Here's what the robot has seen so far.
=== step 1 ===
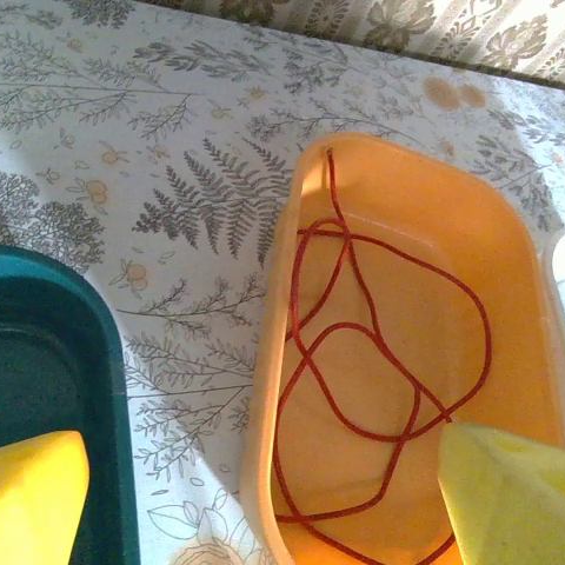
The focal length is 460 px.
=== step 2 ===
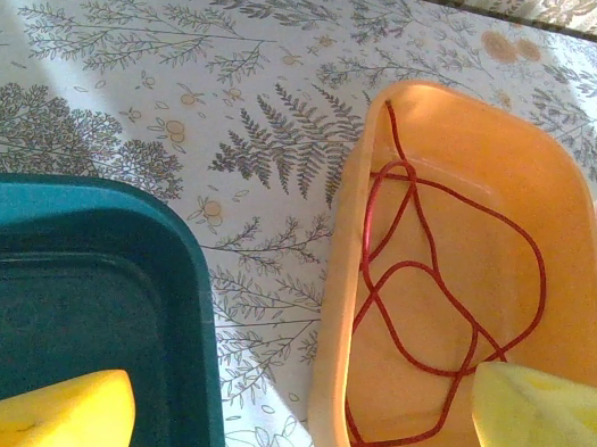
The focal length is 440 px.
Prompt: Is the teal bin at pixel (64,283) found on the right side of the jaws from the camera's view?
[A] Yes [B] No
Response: [B]

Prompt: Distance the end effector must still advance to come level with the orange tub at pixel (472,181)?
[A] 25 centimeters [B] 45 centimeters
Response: [A]

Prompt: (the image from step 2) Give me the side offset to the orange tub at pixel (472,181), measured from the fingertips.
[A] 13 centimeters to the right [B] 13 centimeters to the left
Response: [A]

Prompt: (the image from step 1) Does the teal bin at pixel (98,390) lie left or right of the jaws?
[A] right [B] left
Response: [B]

